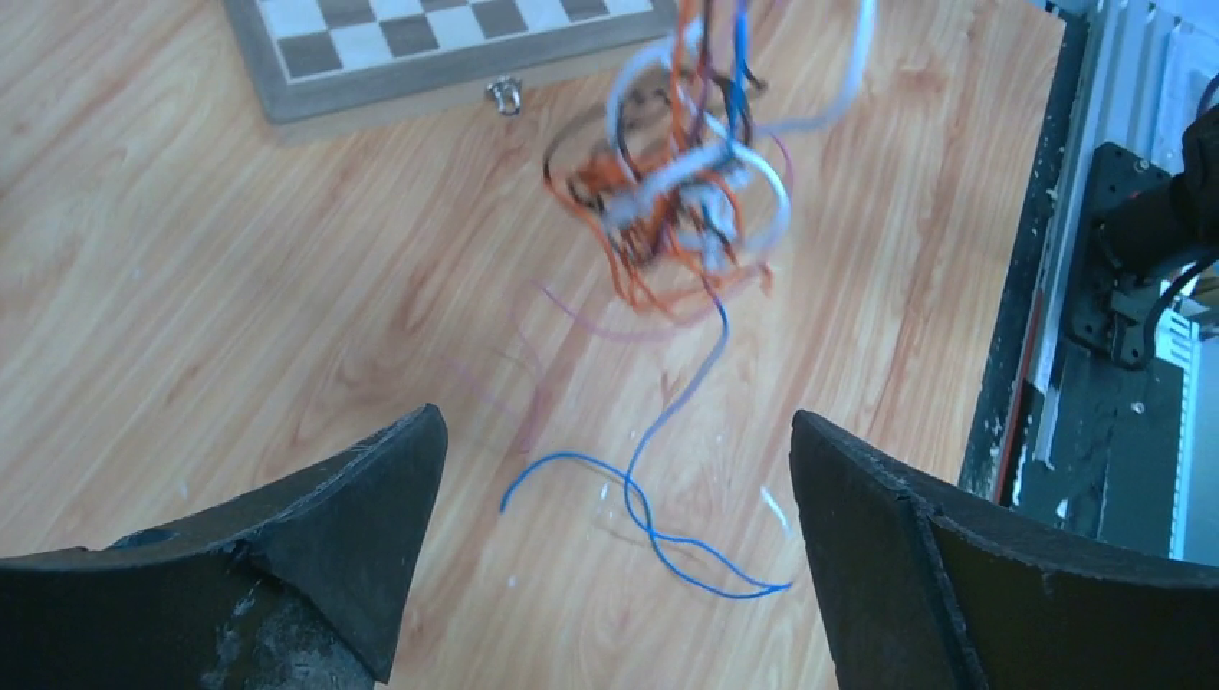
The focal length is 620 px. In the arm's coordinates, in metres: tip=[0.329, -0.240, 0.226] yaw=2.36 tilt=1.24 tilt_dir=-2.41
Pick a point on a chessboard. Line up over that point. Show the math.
Chessboard: pixel (341, 53)
Going straight down, the gripper lands at: (555, 511)
Error right in the picture ~ -0.147 m
Error up in the picture ~ 0.269 m
Picture right, in the arm's axes = (cos(yaw), sin(yaw)) = (cos(2.36), sin(2.36)) = (-0.710, 0.704)
Picture up, in the arm's axes = (-sin(yaw), cos(yaw)) = (-0.704, -0.710)
Move = error right * picture right + error up * picture up = -0.147 * (-0.710, 0.704) + 0.269 * (-0.704, -0.710) = (-0.085, -0.294) m
Goal = tip + move = (0.329, -0.240) + (-0.085, -0.294) = (0.244, -0.534) m
Distance to move = sqrt((-0.085)**2 + (-0.294)**2) = 0.306 m
Lined up already (within 0.02 m)? 0.306 >= 0.02, so no
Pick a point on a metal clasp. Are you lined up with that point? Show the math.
Metal clasp: pixel (505, 86)
Going straight down, the gripper lands at: (555, 511)
Error right in the picture ~ -0.047 m
Error up in the picture ~ 0.273 m
Picture right, in the arm's axes = (cos(yaw), sin(yaw)) = (cos(2.36), sin(2.36)) = (-0.710, 0.704)
Picture up, in the arm's axes = (-sin(yaw), cos(yaw)) = (-0.704, -0.710)
Move = error right * picture right + error up * picture up = -0.047 * (-0.710, 0.704) + 0.273 * (-0.704, -0.710) = (-0.159, -0.227) m
Goal = tip + move = (0.329, -0.240) + (-0.159, -0.227) = (0.170, -0.467) m
Distance to move = sqrt((-0.159)**2 + (-0.227)**2) = 0.277 m
Lined up (within 0.02 m)? 0.277 >= 0.02, so no
